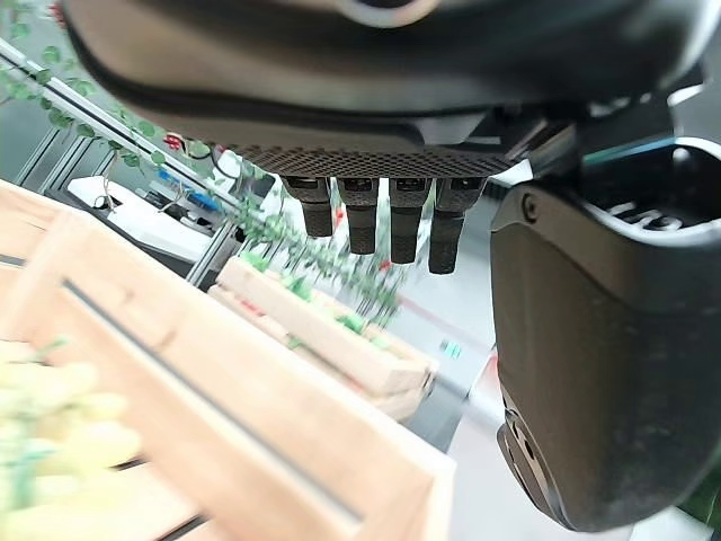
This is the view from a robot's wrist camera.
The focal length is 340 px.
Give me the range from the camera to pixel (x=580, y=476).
approx. 3.9 inches

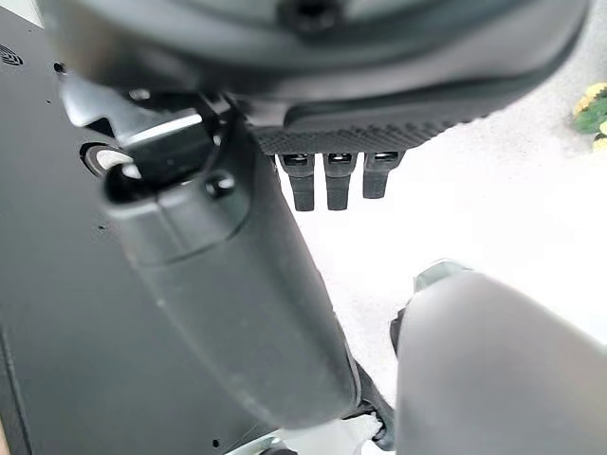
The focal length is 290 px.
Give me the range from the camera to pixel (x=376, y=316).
approx. 20.7 inches

